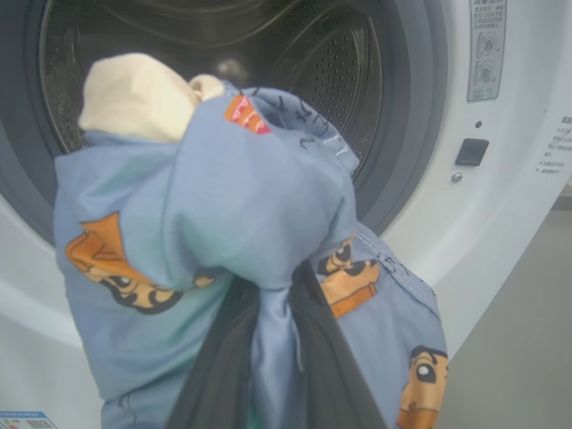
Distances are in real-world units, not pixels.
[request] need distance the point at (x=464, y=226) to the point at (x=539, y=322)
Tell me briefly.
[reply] That's roughly 61.3 cm.
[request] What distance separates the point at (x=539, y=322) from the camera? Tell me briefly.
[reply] Somewhere near 64.0 cm.
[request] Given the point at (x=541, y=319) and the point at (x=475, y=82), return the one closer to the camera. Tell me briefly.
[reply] The point at (x=475, y=82), I think.
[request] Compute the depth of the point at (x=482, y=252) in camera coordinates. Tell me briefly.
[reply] Close to 26.1 cm.
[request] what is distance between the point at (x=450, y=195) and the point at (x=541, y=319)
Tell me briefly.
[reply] ~65.5 cm
